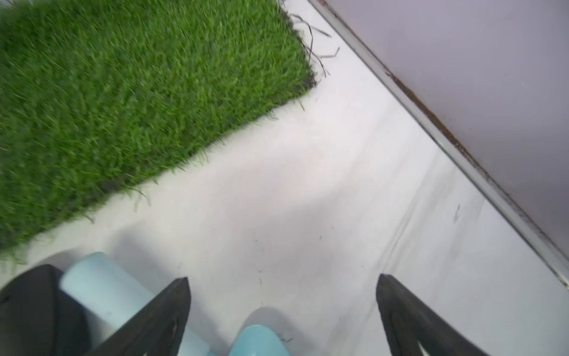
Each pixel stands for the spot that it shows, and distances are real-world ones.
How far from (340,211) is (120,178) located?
196 mm

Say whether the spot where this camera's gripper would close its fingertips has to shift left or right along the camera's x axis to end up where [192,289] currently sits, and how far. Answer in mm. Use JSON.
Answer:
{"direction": "left", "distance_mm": 67}

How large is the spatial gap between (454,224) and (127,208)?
279mm

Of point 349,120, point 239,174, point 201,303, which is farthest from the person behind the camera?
point 349,120

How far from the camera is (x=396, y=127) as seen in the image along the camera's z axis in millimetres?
203

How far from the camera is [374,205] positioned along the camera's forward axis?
17.2cm

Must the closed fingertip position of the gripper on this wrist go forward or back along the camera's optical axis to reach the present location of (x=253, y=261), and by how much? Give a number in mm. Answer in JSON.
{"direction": "forward", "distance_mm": 61}

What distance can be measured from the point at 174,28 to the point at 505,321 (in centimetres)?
38.9

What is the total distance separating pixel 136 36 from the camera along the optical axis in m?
0.228

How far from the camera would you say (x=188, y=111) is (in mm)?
199

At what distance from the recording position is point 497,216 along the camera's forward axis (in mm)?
165

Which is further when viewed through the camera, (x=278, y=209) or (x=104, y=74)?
(x=104, y=74)

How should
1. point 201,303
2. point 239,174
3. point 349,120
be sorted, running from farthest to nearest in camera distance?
point 349,120, point 239,174, point 201,303

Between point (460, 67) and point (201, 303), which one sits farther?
point (460, 67)

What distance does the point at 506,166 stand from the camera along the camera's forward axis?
8.10 inches

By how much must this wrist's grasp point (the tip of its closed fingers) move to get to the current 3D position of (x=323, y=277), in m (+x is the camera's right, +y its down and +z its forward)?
(0.031, 0.022, 0.055)

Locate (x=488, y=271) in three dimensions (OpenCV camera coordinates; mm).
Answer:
(156, 68, 149)

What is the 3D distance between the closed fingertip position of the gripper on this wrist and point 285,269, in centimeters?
6.1

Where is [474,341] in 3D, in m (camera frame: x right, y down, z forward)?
(0.129, 0.104, 0.133)

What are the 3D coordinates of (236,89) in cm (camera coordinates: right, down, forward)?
(-4.7, -8.2, 20.8)

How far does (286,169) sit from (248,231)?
2.44 inches

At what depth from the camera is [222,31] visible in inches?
9.13

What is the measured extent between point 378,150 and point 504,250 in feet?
0.384

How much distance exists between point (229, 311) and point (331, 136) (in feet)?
0.543

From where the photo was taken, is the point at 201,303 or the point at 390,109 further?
the point at 390,109

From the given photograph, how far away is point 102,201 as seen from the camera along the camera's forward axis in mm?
176

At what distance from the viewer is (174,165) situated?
18.8 centimetres
